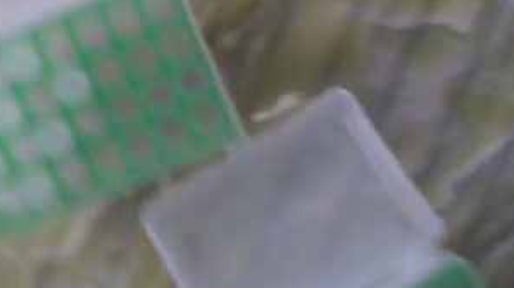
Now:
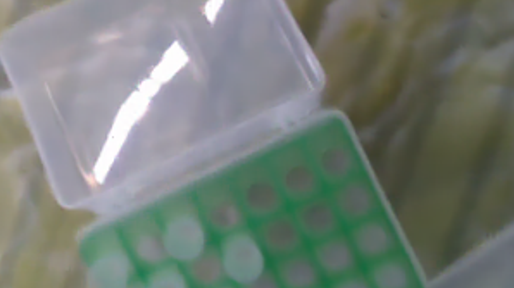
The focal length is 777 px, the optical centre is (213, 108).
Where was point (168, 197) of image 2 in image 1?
[12, 32]
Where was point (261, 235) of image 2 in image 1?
[93, 71]
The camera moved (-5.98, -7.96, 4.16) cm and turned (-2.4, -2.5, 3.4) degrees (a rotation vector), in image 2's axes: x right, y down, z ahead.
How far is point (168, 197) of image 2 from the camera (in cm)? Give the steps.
Same point in image 1: (12, 32)
Lens distortion: small
With the camera's turn undone = (12, 32) rotated by (2.4, 2.5, -3.4) degrees = (42, 11)
Shift in y = 11 - 197 = -186 px
Pixels from centre = 11 - 108 = -97 px
Depth = (focal length × move down - pixels from centre × move ahead) / shift = (777 × (-7.96) - (-97) × 4.16) / (-186) = (-6184.92 - (-403.52)) / (-186) = -5781.4 / (-186) = 31.1 cm
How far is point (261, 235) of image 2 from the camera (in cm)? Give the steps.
Same point in image 1: (93, 71)
Lens distortion: small
With the camera's turn undone = (93, 71) rotated by (2.4, 2.5, -3.4) degrees = (124, 45)
Shift in y = 45 - 235 = -190 px
Pixels from centre = 45 - 108 = -63 px
Depth = (focal length × move down - pixels from centre × move ahead) / shift = (777 × (-7.96) - (-63) × 4.16) / (-190) = (-6184.92 - (-262.08)) / (-190) = -5922.84 / (-190) = 31.2 cm
